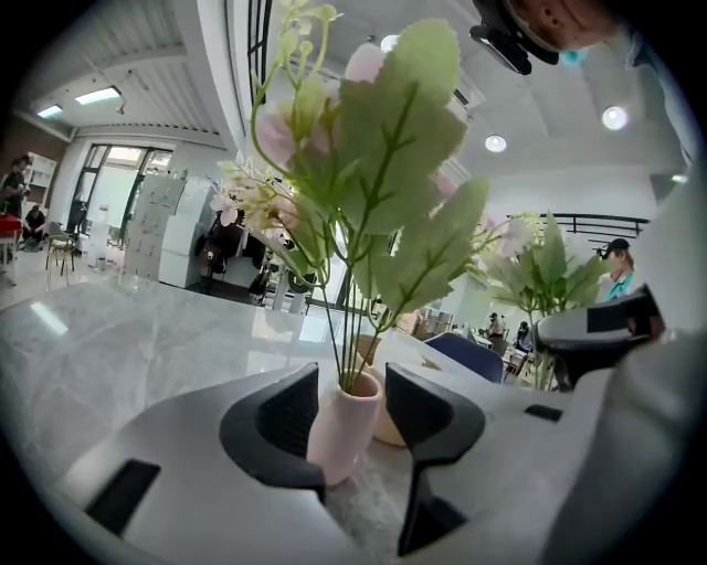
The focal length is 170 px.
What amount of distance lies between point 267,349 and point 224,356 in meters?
0.100

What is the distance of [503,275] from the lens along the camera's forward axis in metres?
0.137

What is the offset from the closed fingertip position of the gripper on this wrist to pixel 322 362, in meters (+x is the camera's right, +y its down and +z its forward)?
(-0.086, 0.132, 0.254)

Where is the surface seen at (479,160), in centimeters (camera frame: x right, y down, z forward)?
(385.8, -382.2, 377.3)

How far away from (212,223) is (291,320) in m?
3.014

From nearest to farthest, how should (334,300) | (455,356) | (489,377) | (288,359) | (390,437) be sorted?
(390,437), (288,359), (489,377), (455,356), (334,300)

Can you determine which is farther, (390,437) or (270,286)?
(270,286)

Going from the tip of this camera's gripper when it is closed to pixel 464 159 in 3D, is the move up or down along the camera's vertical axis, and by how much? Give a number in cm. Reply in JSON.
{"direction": "up", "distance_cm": 388.4}

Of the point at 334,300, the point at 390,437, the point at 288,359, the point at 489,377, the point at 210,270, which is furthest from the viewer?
the point at 334,300

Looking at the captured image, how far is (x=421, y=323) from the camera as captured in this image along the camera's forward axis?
12.098ft

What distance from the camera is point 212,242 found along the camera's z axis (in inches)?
75.05

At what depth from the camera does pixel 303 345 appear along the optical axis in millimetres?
416

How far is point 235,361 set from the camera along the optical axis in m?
0.257

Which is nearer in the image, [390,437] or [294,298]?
[390,437]

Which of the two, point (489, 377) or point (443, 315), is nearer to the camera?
point (489, 377)

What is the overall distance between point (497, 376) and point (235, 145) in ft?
13.420

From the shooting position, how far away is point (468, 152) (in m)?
3.754

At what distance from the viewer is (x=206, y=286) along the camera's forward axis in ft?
6.850

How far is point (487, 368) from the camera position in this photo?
19.29 inches

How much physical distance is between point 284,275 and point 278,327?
63.97 inches

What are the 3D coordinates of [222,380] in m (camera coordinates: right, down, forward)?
(-0.210, 0.153, 0.201)

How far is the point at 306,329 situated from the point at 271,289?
2361 millimetres

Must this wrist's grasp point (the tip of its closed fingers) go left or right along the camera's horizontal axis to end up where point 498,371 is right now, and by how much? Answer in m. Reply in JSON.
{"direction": "right", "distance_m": 0.509}

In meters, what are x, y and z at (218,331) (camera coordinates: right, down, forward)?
(-0.320, 0.113, 0.319)

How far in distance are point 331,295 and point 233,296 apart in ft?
6.671

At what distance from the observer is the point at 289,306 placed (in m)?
2.299

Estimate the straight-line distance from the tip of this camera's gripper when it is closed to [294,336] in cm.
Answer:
40.2
